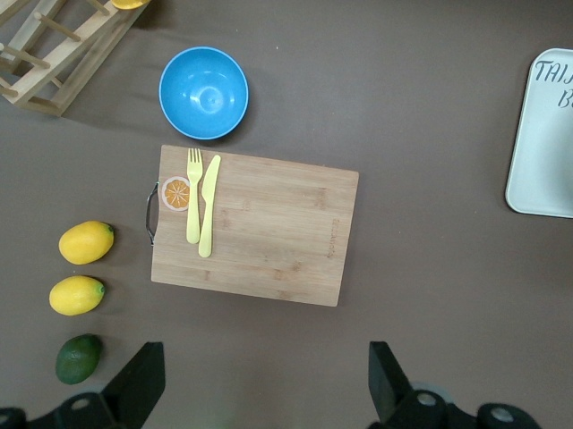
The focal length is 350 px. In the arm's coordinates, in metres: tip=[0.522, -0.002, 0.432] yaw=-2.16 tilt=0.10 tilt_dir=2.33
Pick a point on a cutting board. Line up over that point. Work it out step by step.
Cutting board: at (283, 214)
Going straight down, the gripper lands at: (288, 209)
Gap right in the picture ≈ -0.009 m
Gap up in the picture ≈ -0.007 m
Picture right, in the arm's axes = (cos(yaw), sin(yaw)) = (cos(-2.16), sin(-2.16)) = (-0.556, -0.831)
Picture up, in the arm's axes = (-sin(yaw), cos(yaw)) = (0.831, -0.556)
Move = gap right · picture right + gap up · picture up = -0.009 · (-0.556, -0.831) + (-0.007) · (0.831, -0.556) = (-0.001, 0.011) m
New position = tip + move = (0.522, -0.002) + (-0.001, 0.011) = (0.521, 0.009) m
Length of the move = √((-0.001)² + 0.011²) = 0.011 m
Lined up before the move (within 0.02 m)? 0.011 < 0.02, so yes
